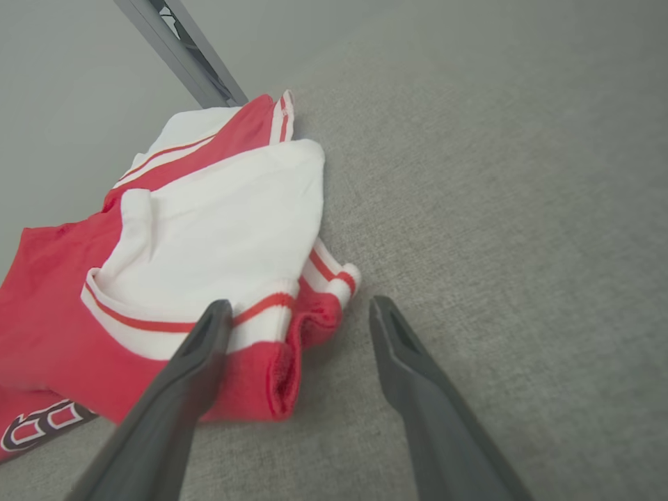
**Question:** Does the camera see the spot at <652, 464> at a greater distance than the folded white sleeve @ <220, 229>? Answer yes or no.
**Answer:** No.

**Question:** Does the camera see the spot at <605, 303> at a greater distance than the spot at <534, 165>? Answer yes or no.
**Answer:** No.

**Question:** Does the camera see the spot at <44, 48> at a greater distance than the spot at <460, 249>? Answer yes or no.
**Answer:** Yes.

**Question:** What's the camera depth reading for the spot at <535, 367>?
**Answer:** 0.085 m.

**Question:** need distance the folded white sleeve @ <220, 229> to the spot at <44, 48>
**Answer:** 0.533 m.

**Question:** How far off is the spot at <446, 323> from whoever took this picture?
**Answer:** 0.099 m.

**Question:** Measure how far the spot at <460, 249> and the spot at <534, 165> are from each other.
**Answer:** 0.039 m.

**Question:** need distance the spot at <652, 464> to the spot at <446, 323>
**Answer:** 0.049 m.

